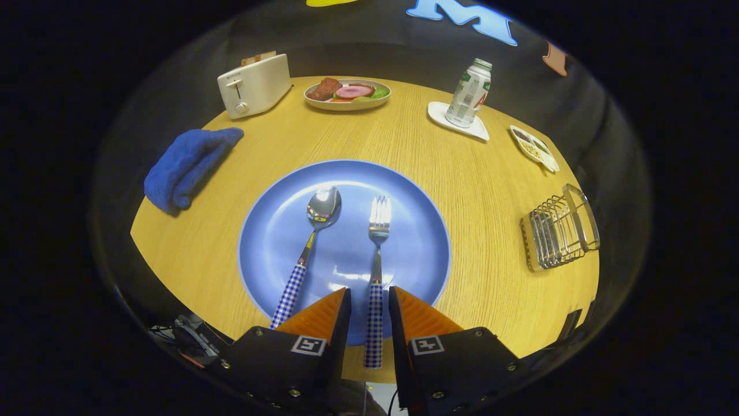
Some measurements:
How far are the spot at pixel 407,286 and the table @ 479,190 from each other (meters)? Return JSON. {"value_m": 0.190}
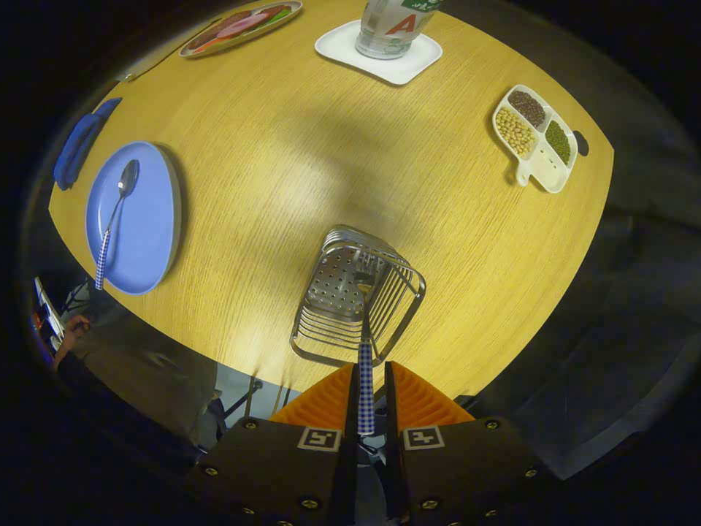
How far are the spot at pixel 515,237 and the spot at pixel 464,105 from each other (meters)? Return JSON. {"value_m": 0.208}
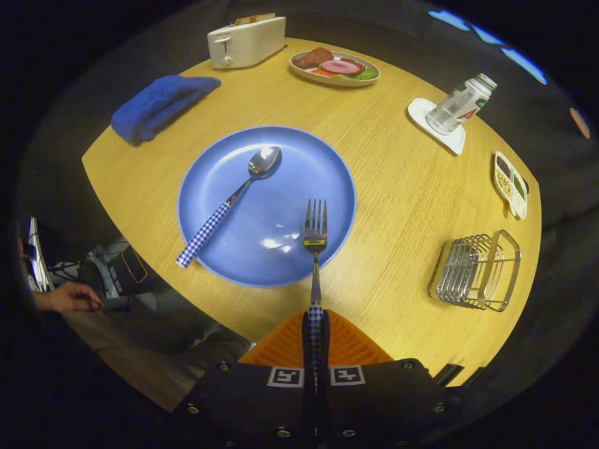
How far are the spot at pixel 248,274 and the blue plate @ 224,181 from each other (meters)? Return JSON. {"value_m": 0.132}
